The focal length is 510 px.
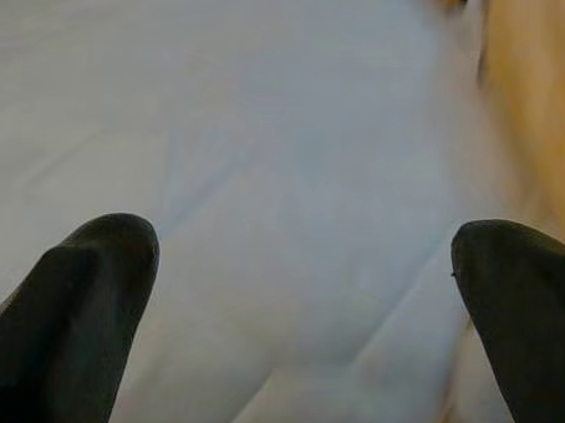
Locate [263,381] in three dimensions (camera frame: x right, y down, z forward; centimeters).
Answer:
(-0.9, 8.1, 24.5)

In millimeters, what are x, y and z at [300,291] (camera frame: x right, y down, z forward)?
(9, 40, 252)

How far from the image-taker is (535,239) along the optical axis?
0.086 m

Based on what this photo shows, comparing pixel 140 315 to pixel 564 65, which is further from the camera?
pixel 564 65

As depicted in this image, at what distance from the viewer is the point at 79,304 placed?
66mm

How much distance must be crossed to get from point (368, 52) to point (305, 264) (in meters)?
0.184

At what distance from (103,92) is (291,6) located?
18.2 cm

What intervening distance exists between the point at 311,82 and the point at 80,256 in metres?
0.297

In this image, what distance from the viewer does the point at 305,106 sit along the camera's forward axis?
33.4 cm

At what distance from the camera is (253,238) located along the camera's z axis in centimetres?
27.1

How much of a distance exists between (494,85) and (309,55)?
0.501 ft

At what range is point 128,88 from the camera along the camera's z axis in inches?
15.60

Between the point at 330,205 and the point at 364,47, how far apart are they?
15.6cm

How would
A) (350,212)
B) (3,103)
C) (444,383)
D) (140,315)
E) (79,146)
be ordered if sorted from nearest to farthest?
(140,315) → (444,383) → (350,212) → (79,146) → (3,103)

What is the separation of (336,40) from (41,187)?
23.8 centimetres

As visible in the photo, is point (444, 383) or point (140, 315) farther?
point (444, 383)

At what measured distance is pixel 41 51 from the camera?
48.4cm

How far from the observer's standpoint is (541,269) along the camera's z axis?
0.076 metres

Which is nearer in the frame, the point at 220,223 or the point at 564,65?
the point at 564,65

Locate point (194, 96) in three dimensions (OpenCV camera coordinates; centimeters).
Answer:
(-6.5, -8.4, 37.0)

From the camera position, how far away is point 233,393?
0.246 metres

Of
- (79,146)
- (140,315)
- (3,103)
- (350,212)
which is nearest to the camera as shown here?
(140,315)

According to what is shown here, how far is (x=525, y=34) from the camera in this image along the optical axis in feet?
0.849
